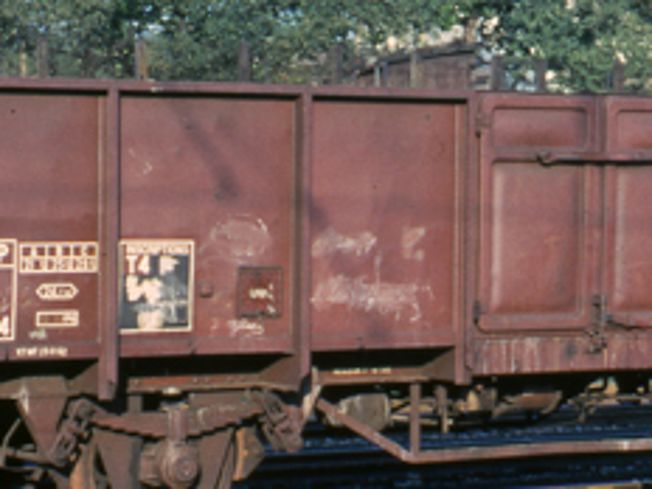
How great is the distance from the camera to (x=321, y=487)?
11080 mm

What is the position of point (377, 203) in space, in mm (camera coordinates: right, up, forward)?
(347, 270, 9106)

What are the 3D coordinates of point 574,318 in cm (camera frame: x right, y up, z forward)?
(174, -52, 948)

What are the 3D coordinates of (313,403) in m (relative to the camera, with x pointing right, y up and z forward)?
(-0.08, -1.08, 9.34)

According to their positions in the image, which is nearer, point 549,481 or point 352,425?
point 352,425

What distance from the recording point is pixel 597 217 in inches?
374

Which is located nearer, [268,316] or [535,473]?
[268,316]

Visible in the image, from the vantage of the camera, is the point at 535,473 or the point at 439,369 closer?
the point at 439,369

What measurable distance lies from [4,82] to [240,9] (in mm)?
19796

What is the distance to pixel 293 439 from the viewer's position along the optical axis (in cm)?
929

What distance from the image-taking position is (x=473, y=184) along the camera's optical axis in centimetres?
922

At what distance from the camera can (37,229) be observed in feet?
28.0

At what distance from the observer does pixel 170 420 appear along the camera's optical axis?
9081mm

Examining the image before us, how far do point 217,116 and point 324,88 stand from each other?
70cm

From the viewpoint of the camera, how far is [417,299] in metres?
9.22

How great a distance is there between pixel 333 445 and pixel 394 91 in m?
4.90

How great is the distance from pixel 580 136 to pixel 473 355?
5.64ft

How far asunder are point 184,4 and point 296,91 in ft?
66.5

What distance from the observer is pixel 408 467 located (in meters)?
11.7

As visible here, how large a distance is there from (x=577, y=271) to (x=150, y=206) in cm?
299

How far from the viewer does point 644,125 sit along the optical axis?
9.61 meters
